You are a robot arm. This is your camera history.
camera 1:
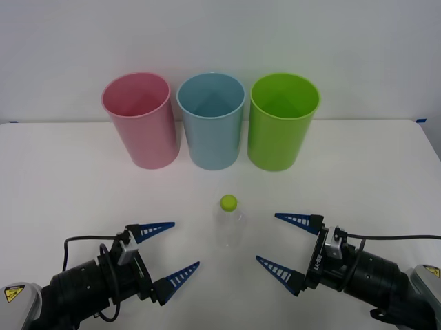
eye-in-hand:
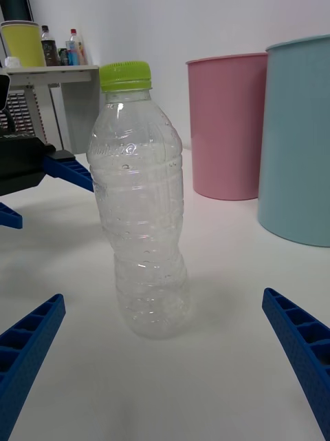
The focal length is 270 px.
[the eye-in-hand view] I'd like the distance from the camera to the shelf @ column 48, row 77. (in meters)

1.391 metres.

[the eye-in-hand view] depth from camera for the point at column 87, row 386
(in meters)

0.192 metres.

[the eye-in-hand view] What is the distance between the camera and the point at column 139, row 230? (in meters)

0.178 metres.

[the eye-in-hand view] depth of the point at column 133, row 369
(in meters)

0.201 metres.

